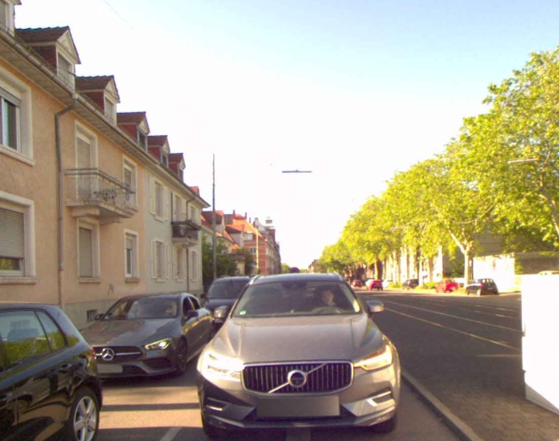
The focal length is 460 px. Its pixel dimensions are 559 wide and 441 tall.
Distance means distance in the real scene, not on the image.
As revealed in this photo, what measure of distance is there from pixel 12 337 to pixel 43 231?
10815mm

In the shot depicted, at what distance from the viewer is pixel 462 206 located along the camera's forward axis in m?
39.1

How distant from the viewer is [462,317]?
1628cm

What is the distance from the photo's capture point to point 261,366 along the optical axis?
3848 millimetres

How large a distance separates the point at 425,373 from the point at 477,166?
22.9 m

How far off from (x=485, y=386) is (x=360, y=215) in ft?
236

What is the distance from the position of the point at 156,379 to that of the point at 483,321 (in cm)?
1176

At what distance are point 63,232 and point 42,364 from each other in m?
11.7

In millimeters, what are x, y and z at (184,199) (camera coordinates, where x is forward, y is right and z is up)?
(30299, -6018, 1238)

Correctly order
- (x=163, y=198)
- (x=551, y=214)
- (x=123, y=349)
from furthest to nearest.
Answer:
(x=551, y=214) → (x=163, y=198) → (x=123, y=349)

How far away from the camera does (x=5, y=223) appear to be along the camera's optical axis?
39.8 ft

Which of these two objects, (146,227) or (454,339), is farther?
(146,227)

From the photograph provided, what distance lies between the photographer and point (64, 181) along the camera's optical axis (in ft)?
49.3

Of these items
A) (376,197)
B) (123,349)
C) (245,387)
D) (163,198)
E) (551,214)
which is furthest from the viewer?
(376,197)

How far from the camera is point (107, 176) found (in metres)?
18.4

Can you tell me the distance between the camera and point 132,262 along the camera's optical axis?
2103 centimetres

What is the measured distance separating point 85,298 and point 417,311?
44.4 feet

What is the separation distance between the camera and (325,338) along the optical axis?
4545mm

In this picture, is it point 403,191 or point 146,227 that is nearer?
point 146,227

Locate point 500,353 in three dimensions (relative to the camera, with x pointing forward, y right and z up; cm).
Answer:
(870, 440, -263)

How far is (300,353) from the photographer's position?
407 centimetres

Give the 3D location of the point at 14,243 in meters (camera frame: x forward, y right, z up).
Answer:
(12.48, -6.96, -0.65)

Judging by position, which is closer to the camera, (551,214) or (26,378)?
(26,378)
